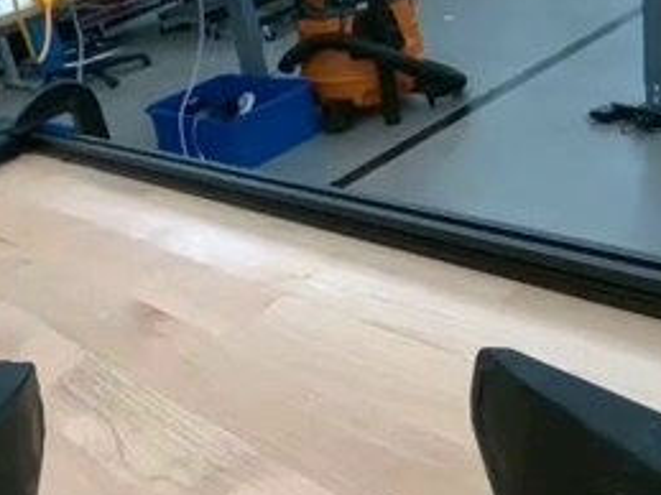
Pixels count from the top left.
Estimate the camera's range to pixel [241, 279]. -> 467 mm.
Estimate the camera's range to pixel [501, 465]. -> 103 mm.
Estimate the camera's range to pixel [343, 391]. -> 364 mm.
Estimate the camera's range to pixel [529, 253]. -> 412 mm.
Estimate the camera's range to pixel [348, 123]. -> 2787 mm.
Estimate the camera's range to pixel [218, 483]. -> 324 mm.
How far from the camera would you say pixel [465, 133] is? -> 2510 mm.
